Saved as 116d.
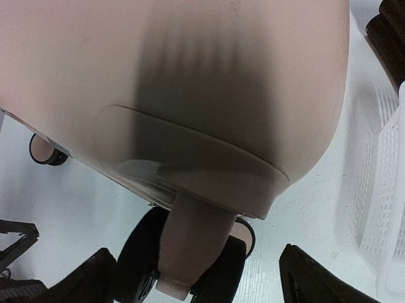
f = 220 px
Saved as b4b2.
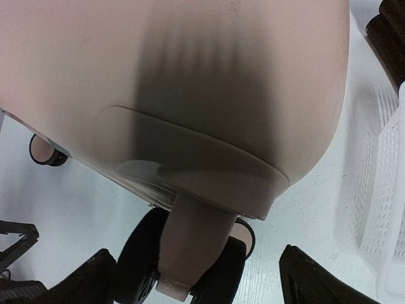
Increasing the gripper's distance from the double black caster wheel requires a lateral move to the right.
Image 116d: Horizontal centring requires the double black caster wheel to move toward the right.
